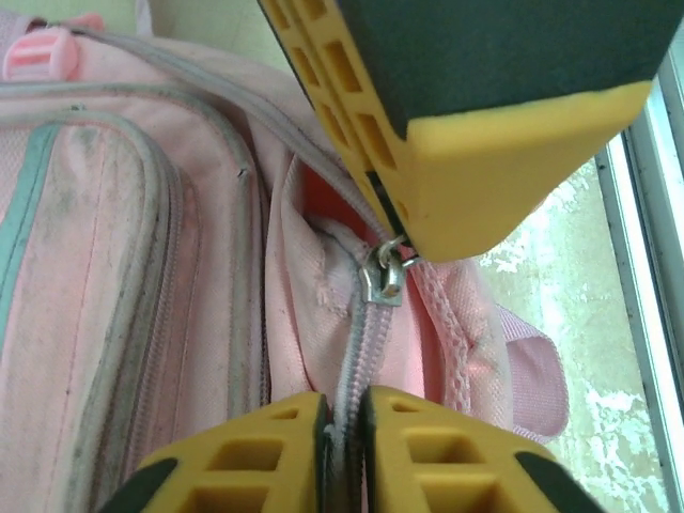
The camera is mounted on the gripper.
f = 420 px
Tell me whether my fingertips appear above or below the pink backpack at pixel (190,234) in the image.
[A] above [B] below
B
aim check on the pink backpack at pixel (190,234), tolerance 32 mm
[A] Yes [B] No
B
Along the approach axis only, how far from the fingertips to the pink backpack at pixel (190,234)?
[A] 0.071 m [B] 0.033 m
A
